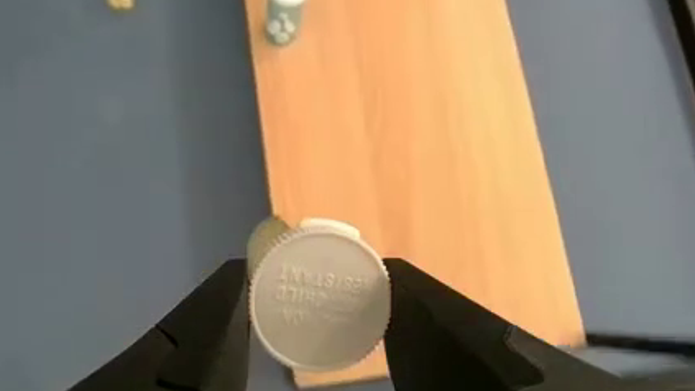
Question: What is the distance between the spot at pixel (559,204) and the spot at pixel (71,260), measured point to point (centimetres)?
Answer: 37.2 cm

Question: What is the distance between the spot at pixel (631,63) and the spot at pixel (510,248), measured point to point (centimetres)?
Answer: 22.1 cm

Question: What is the distance between the spot at pixel (372,199) and the spot at pixel (112,319), measured point to point (centimetres)?
Answer: 20.0 cm

Question: Guess how far the spot at pixel (372,199) is from the lens. (in centimetres)
Answer: 36.9 cm

Question: Say which is more distant from the camera: the spot at pixel (559,204) or the spot at pixel (510,248).
Answer: the spot at pixel (559,204)

Question: which one closer to camera, the spot at pixel (631,63) or the spot at pixel (50,92)?
Answer: the spot at pixel (50,92)

